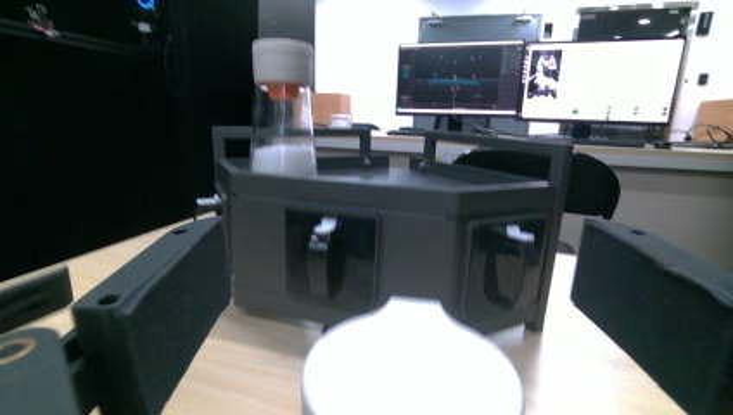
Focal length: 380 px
the white lid located at <280, 56> measured width: 42 millimetres
the white lid located at <280, 56> depth: 265 millimetres
